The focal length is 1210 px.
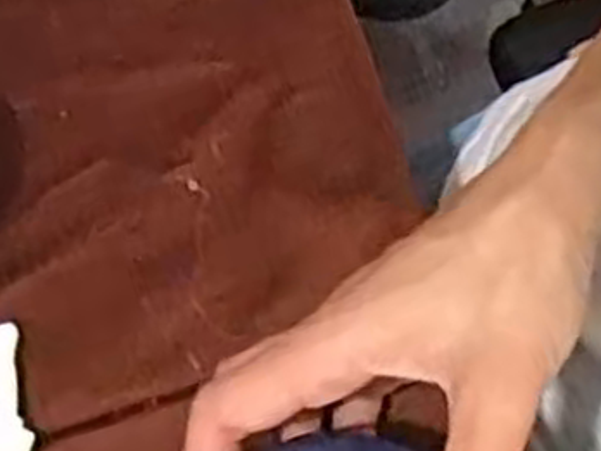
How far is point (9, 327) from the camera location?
0.441 m

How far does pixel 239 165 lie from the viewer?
0.454 m

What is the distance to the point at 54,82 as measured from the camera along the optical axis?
480mm

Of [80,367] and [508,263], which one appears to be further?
[80,367]

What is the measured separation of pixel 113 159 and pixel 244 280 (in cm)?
7.0

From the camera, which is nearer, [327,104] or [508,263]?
[508,263]

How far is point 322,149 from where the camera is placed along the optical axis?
452mm

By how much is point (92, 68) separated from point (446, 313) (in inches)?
8.22

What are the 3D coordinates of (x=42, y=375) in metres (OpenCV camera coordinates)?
(-0.086, 0.050, 0.435)

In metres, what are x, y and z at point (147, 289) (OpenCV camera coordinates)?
(-0.053, 0.022, 0.444)

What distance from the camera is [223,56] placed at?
469 millimetres

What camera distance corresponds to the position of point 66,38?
484 mm

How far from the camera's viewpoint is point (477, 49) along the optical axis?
121.8 cm

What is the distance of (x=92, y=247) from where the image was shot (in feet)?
1.485

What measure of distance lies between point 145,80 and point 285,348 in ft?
0.546

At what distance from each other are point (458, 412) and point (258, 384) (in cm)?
5.8

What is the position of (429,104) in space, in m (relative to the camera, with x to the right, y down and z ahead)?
(0.130, -0.122, 1.215)

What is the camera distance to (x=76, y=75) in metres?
0.478

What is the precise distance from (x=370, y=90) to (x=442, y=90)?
0.774 metres

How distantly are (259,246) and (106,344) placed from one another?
0.062 m
